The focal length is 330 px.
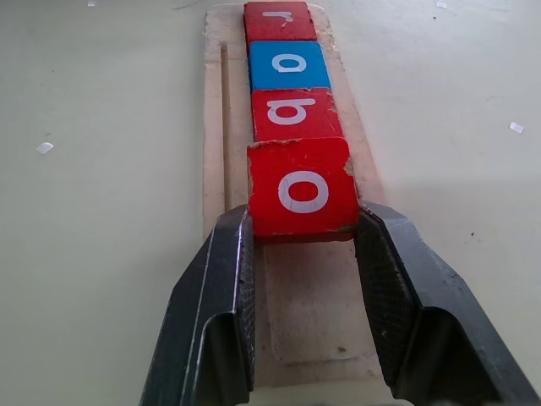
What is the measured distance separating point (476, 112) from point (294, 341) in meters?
0.132

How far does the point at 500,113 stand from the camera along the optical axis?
0.150 m

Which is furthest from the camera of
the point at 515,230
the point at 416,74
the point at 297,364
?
the point at 416,74

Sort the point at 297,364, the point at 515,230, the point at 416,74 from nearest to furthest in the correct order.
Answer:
the point at 297,364 → the point at 515,230 → the point at 416,74

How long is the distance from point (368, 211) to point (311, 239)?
0.017 m

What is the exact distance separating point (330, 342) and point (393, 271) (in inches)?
1.44

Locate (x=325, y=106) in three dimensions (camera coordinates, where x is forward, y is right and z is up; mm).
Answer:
(126, 22, 37)

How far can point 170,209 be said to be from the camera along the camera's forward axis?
11.6cm

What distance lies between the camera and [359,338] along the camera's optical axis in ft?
0.306

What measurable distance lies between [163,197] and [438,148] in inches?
4.38

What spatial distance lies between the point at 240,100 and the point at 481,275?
0.108 metres

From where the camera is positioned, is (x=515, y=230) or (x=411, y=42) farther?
(x=411, y=42)

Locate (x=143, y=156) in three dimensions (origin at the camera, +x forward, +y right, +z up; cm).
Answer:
(12.7, -4.7, 1.8)

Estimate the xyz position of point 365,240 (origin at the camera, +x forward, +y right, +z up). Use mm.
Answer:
(84, 25, -10)

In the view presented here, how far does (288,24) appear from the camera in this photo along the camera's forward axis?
153 millimetres

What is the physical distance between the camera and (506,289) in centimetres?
10.6

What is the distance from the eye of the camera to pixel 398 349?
0.064 metres

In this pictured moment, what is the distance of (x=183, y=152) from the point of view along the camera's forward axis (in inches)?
5.06

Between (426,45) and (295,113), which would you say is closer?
(295,113)

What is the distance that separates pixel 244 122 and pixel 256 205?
4.9cm

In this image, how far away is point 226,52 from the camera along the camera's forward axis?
15.2 centimetres

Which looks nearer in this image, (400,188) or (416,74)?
(400,188)

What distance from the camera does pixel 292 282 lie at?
10.0 cm
